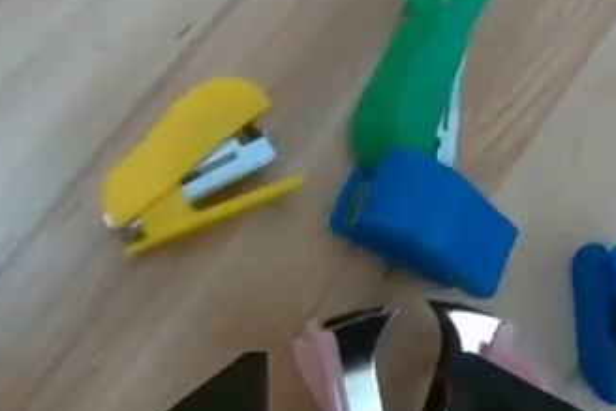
Suppose the green stapler at pixel x=425, y=49 stays put and the yellow stapler at pixel x=194, y=160 gets nudged toward it. Seen from the camera, does the yellow stapler at pixel x=194, y=160 slide left or right? -> right
Suppose the frame gets spun around a half turn. Would the blue stapler at pixel x=425, y=226 then be to the right or left of the yellow stapler at pixel x=194, y=160? -> left
